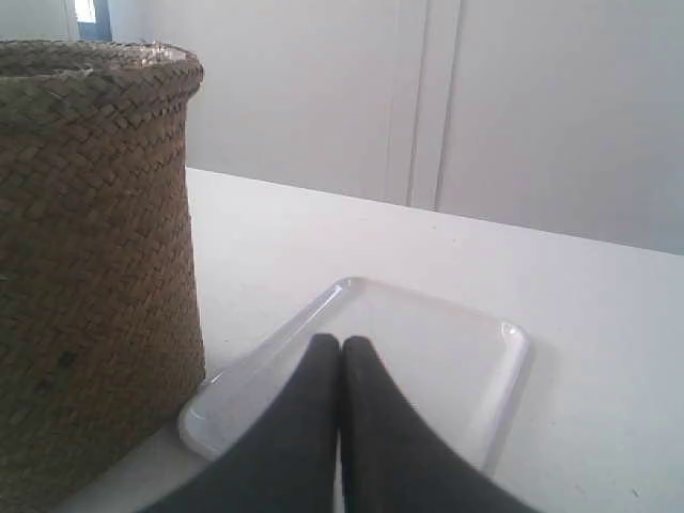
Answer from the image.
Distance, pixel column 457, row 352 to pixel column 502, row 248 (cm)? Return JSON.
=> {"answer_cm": 22.3}
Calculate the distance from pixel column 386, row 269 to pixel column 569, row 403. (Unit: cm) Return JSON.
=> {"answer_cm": 24.1}
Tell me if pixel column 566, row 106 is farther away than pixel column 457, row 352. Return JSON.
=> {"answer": true}
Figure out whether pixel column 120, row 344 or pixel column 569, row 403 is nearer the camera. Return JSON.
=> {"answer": "pixel column 120, row 344"}
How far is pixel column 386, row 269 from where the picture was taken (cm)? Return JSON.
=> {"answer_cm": 58.1}
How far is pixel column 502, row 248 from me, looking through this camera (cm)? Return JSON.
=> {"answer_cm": 63.0}
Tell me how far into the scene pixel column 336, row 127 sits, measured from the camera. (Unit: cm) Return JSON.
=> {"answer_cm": 79.7}
